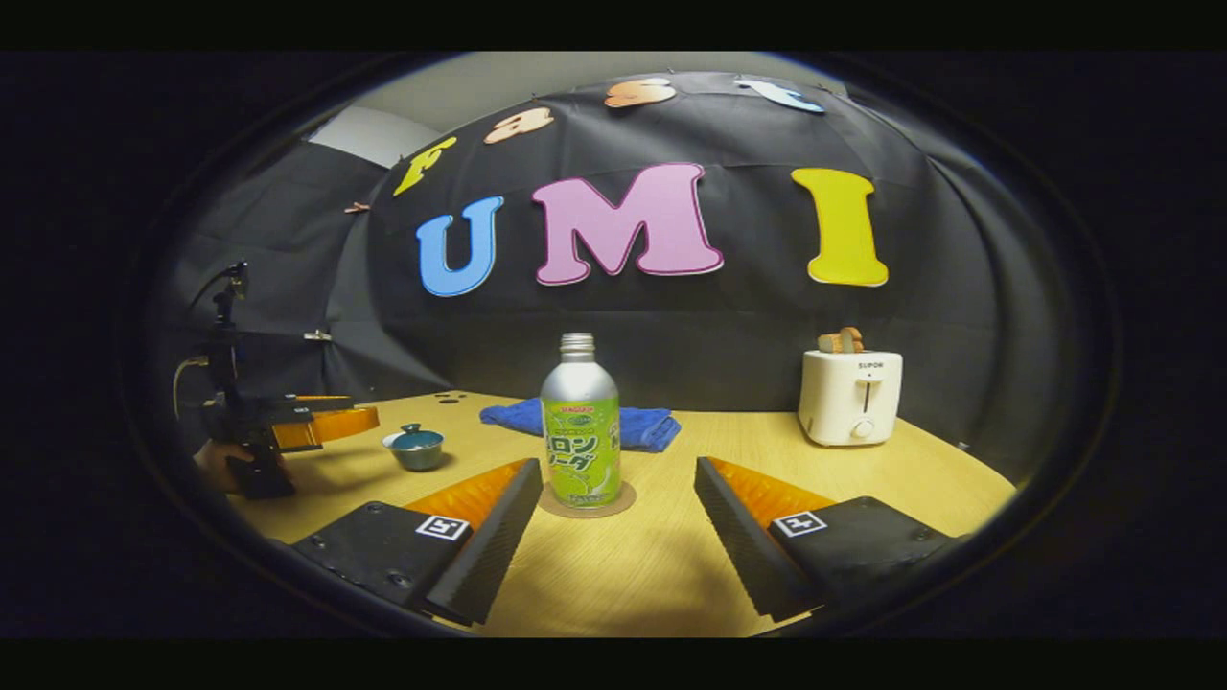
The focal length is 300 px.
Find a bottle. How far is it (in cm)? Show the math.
Position in the image: (581, 427)
Edge pixels: (543, 424), (619, 418)
Span in the image = sqrt((619 - 543)^2 + (424 - 418)^2) = 76 px
Actual span ≈ 6.7 cm
Depth = focal length * actual span / span in the image = 300 * 6.7 / 76 = 26.4 cm
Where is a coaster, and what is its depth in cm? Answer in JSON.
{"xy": [590, 512], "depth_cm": 25.9}
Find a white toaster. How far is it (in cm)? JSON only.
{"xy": [850, 394], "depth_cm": 32.6}
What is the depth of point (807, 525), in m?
0.069
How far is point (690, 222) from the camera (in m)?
0.522
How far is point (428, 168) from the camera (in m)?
0.647
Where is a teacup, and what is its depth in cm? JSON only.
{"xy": [415, 446], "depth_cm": 30.0}
